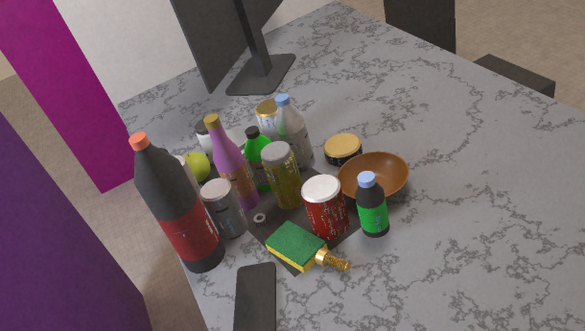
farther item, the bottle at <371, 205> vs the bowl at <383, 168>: the bowl
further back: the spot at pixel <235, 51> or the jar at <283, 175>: the spot at pixel <235, 51>
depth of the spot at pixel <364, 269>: 85.2 centimetres
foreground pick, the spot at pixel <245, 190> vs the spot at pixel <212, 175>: the spot at pixel <245, 190>
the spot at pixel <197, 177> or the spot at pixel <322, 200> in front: the spot at pixel <322, 200>
